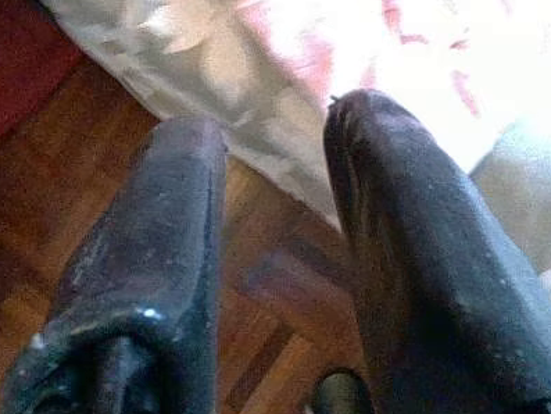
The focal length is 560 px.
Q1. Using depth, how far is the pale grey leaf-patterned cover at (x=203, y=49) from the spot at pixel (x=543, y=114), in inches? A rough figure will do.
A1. Approximately 7 in

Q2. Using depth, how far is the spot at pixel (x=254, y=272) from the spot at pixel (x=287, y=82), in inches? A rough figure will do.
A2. Approximately 17 in

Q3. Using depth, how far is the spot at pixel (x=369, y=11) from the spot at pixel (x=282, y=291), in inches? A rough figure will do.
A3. Approximately 19 in

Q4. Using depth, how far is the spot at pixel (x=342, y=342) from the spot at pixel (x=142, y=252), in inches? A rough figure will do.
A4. Approximately 26 in

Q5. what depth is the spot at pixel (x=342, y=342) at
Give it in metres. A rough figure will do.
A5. Approximately 0.69 m

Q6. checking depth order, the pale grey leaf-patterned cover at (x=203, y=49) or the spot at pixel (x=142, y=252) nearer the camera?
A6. The spot at pixel (x=142, y=252)

